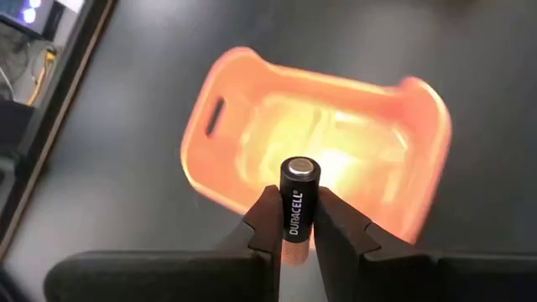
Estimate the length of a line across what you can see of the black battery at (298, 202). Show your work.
Actual size ≈ 3.2 cm
Endpoints: (297, 243), (301, 157)
Size in the image = sqrt((301 - 297)^2 + (243 - 157)^2) = 86 px
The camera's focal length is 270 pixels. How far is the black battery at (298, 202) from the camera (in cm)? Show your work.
Depth = focal length * actual size / size in the image = 270 * 3.2 / 86 = 10.0 cm
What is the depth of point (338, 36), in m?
0.241
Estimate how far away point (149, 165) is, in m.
0.298
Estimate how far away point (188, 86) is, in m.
0.300
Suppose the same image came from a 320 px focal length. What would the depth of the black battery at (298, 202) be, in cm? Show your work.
Depth = focal length * actual size / size in the image = 320 * 3.2 / 86 = 11.9 cm
